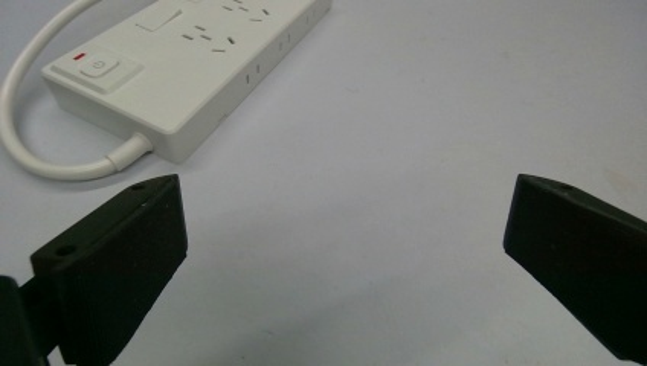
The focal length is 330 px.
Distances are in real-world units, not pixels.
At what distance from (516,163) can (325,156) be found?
0.131 m

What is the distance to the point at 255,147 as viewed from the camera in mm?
197

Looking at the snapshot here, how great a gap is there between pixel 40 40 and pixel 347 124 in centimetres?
18.9

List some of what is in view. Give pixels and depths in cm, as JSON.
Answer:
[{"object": "power strip", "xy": [189, 61], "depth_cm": 19.5}]

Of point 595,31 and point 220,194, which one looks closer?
point 220,194

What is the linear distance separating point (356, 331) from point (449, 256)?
0.214 ft

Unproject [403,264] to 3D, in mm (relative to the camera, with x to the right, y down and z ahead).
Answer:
(41, 42, 169)

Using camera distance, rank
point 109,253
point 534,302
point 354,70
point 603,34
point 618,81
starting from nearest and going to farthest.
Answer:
point 109,253
point 534,302
point 354,70
point 618,81
point 603,34

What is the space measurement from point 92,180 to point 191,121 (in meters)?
0.058

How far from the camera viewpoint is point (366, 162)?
0.666 ft

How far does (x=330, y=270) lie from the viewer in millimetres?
161

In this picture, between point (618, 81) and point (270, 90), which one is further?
point (618, 81)

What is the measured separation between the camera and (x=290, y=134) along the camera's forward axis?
0.677 ft

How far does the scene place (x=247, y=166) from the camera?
0.616 ft

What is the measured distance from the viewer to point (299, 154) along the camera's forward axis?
0.199 metres

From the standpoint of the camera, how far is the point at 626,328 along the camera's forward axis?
6.5 cm

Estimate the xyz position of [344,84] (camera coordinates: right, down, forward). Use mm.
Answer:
(15, -72, 241)

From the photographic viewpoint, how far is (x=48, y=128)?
0.183m
